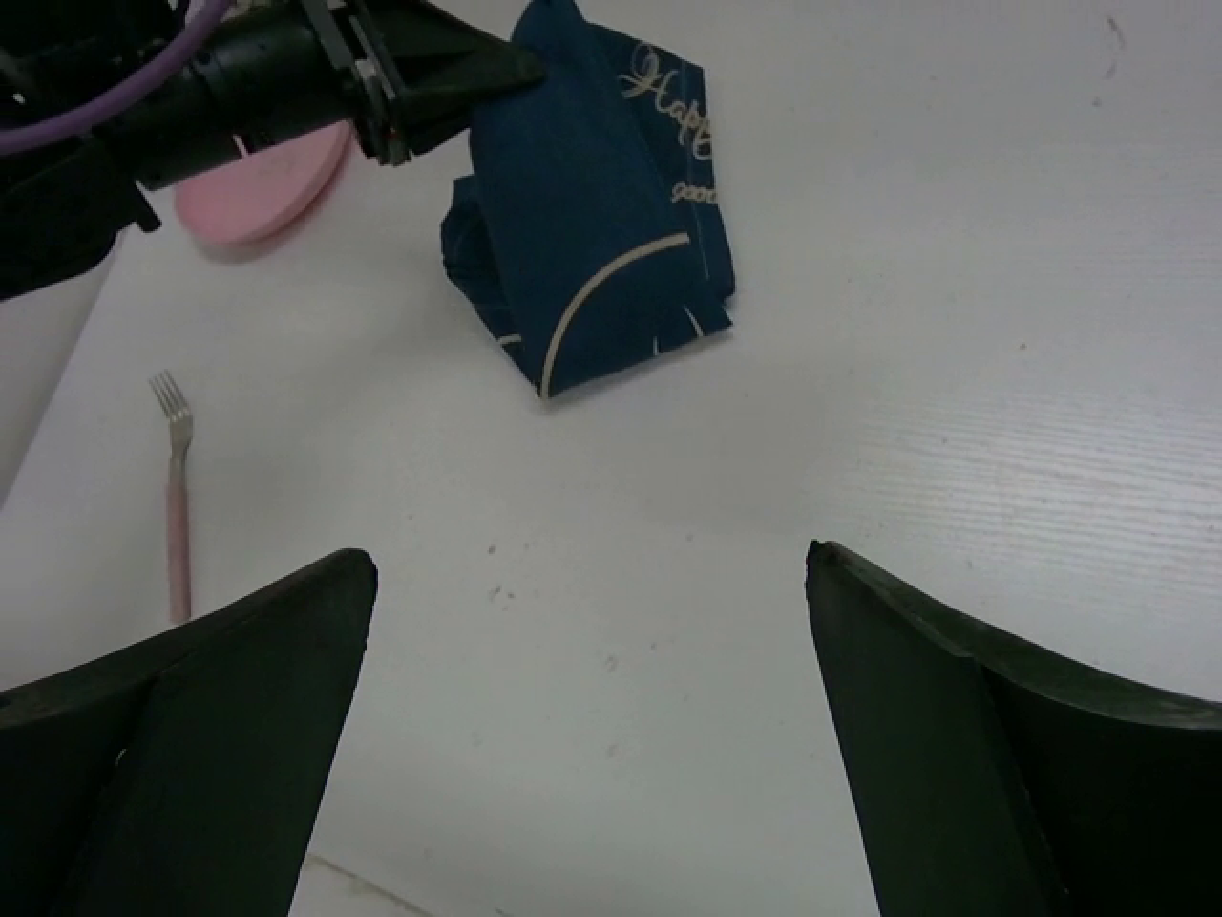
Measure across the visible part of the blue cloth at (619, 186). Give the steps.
Real span ≈ 17.2 cm
Edges: (448, 212), (713, 172)
Span in pixels = sqrt((713 - 448)^2 + (212 - 172)^2) = 268 px
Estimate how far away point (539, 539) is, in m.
0.465
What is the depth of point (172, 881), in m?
0.083
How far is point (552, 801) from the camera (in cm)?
41.3
